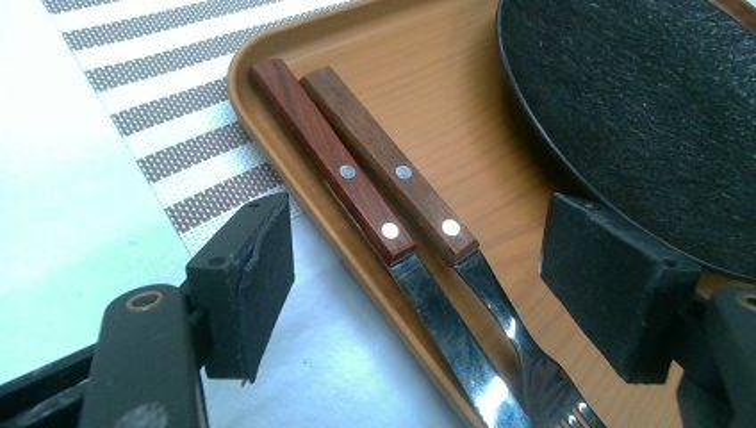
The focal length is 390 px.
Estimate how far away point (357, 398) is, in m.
0.124
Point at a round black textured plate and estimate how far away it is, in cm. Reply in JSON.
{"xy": [632, 70], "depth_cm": 21.9}
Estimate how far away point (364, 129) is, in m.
0.151
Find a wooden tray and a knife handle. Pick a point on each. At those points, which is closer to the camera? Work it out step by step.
Wooden tray: at (410, 50), depth ≈ 19.5 cm
Knife handle: at (300, 118), depth ≈ 15.0 cm
Comparison: 15.0 < 19.5
Closer to the camera: knife handle
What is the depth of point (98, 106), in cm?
14.6
